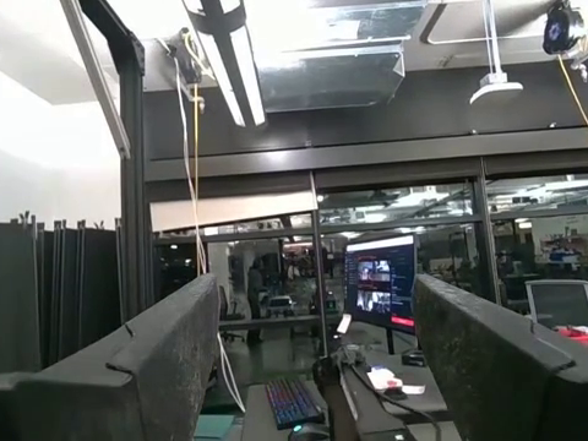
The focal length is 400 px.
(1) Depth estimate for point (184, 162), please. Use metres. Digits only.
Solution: 3.58
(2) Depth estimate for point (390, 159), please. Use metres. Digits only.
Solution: 3.55
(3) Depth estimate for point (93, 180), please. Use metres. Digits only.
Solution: 2.99
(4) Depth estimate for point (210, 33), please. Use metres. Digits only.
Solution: 1.56
